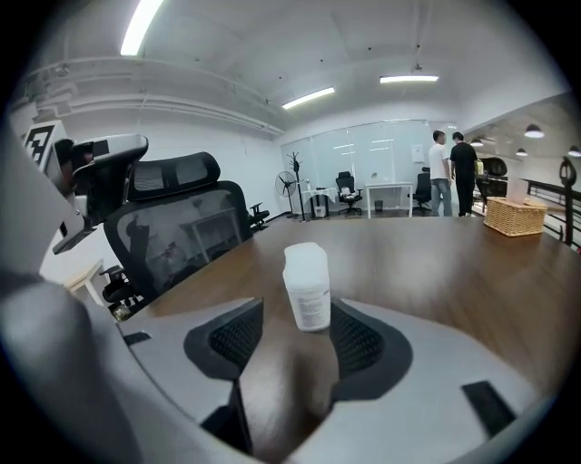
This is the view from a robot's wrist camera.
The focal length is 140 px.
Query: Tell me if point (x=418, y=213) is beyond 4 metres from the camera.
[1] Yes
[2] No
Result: 2
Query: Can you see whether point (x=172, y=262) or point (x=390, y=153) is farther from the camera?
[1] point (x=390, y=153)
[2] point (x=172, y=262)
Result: 1
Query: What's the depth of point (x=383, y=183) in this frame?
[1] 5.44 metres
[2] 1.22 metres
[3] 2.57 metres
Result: 3
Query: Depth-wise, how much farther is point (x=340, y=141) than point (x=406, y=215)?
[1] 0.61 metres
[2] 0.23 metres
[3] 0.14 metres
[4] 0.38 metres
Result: 1
